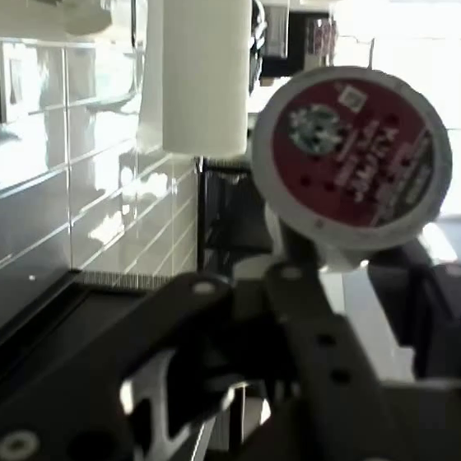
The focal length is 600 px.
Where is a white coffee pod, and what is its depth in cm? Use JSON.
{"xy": [352, 234], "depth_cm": 13.4}
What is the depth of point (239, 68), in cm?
65.3
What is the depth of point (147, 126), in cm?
67.7
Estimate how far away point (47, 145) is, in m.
0.950
